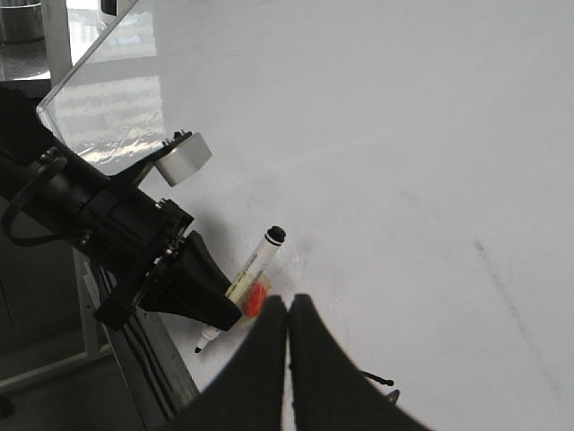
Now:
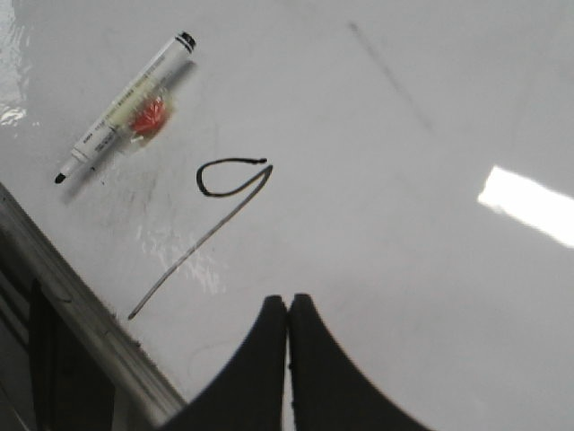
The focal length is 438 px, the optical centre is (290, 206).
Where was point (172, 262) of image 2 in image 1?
out of view
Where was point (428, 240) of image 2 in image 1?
out of view
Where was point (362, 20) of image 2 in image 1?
[492, 241]
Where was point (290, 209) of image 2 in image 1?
out of view
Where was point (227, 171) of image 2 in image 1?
hidden
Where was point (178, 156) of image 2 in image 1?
hidden
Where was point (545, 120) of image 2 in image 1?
out of view
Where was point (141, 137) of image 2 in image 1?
hidden
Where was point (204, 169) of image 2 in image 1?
hidden
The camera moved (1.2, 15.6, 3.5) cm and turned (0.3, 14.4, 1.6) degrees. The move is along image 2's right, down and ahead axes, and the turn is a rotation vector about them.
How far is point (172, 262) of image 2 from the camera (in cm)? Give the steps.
In image 1: out of view, so can't triangulate
Estimated depth: about 27.9 cm
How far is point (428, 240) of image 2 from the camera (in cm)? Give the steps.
In image 1: out of view, so can't triangulate
Estimated depth: about 23.2 cm
